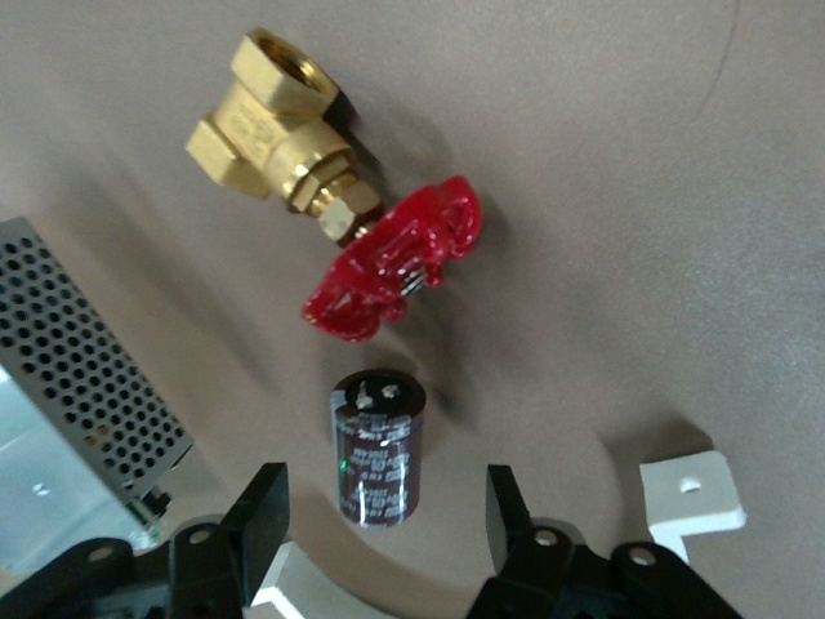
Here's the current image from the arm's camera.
The estimated distance from the capacitor at x=377, y=449 to the valve at x=346, y=219 is 7.1 cm.
The width of the capacitor is 2.7 cm.
From where the picture was taken, the valve is about 11.9 cm away.
The camera sees the capacitor at a depth of 15.0 cm.
The longest side of the capacitor is approximately 5.2 cm.
